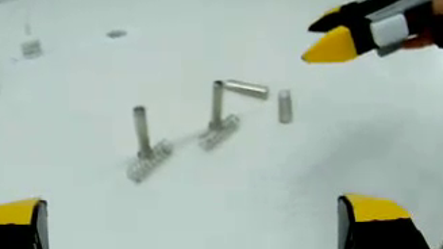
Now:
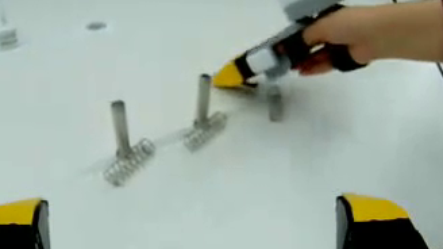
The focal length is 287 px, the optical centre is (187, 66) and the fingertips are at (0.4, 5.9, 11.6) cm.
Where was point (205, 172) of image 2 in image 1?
[220, 171]
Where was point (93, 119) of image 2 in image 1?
[115, 124]
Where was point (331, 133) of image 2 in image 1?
[340, 133]
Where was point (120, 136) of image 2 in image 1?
[141, 138]
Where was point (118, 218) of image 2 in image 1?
[138, 212]
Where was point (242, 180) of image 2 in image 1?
[253, 178]
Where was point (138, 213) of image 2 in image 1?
[157, 207]
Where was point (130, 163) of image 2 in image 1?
[151, 162]
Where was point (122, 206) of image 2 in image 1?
[140, 203]
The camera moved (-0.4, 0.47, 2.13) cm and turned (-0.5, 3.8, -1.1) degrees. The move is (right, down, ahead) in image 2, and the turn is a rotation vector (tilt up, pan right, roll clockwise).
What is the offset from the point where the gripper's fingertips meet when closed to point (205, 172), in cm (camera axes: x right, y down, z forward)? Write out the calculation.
Match in image 1: (220, 171)
Lens distortion: small
Without the rotation = (220, 171) rotated by (0.5, -3.8, 1.1) degrees = (199, 168)
Parallax in x = 199 - 205 = -6 px, too small to triangulate
Depth by eye ≈ 23.7 cm
Right of the camera ≈ 1.6 cm
Down from the camera ≈ 9.2 cm
Offset = (right, down, depth) - fingertips = (1.6, 9.2, 23.7) - (0.4, 5.9, 11.6) = (1.2, 3.3, 12.1) cm
Between the fingers? no
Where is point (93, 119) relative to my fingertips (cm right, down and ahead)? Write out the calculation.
Match in image 1: (115, 124)
Lens distortion: small
Without the rotation = (115, 124) rotated by (0.5, -3.8, 1.1) degrees = (93, 121)
Parallax in y = 121 - 119 = 2 px, too small to triangulate
Depth by eye ≈ 29.1 cm
Right of the camera ≈ -10.0 cm
Down from the camera ≈ 5.6 cm
Offset = (right, down, depth) - fingertips = (-10.0, 5.6, 29.1) - (0.4, 5.9, 11.6) = (-10.4, -0.3, 17.5) cm
Between the fingers? no
